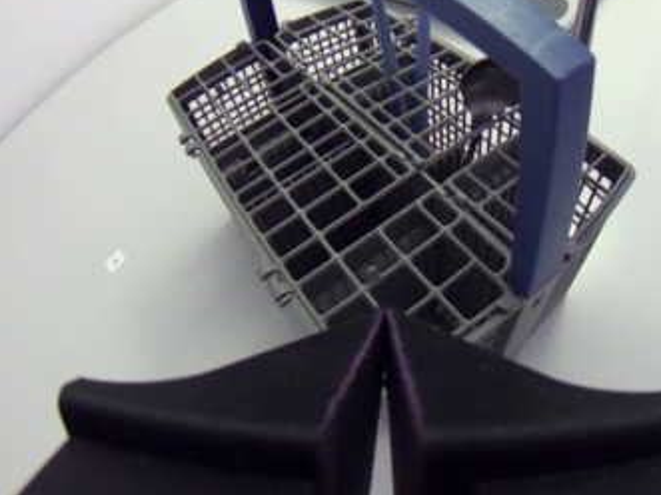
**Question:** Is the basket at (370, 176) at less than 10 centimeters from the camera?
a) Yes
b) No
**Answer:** b

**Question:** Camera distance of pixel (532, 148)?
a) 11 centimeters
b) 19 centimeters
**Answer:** a

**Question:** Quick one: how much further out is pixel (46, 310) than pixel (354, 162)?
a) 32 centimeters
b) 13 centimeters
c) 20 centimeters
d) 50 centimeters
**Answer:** b

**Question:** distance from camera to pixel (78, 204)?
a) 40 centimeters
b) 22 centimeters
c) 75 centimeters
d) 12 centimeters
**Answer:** a

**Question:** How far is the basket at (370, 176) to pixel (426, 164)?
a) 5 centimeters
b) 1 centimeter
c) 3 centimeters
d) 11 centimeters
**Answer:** c

